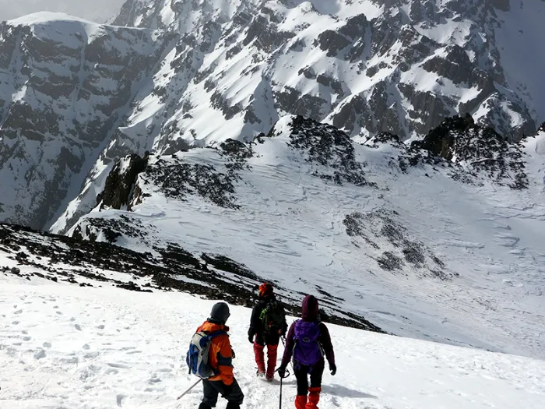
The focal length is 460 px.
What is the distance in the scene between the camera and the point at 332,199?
60.5 meters

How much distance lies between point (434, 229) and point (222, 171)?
1107 inches

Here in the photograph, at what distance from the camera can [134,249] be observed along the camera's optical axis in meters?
34.1

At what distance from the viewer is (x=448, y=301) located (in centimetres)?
4162

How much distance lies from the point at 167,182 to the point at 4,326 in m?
45.1

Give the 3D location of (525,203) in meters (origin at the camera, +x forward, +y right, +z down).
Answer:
(65.31, 35.77, -0.11)

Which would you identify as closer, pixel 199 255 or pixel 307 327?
pixel 307 327

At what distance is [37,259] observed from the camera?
2381 cm

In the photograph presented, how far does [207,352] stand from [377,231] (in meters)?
50.5

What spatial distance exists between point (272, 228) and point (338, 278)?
12104 millimetres

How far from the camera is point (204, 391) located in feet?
22.6

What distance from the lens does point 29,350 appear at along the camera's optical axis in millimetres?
9109

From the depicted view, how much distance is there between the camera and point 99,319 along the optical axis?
1273 cm

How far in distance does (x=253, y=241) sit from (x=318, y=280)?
8.79 metres

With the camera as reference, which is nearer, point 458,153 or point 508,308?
point 508,308

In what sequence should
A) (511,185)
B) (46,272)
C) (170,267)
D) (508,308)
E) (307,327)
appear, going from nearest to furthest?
(307,327), (46,272), (170,267), (508,308), (511,185)

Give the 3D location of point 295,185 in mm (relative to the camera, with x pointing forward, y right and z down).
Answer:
(61969, 3085, -2510)

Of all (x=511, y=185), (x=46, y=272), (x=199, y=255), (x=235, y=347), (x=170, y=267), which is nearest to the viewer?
(x=235, y=347)

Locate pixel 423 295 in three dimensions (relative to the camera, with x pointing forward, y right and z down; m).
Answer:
(41.97, 13.78, 8.29)

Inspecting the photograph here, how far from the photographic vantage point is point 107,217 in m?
38.1

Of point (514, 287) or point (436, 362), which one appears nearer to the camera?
point (436, 362)

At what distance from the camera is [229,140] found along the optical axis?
71.8 metres

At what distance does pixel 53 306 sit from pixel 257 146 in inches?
2290
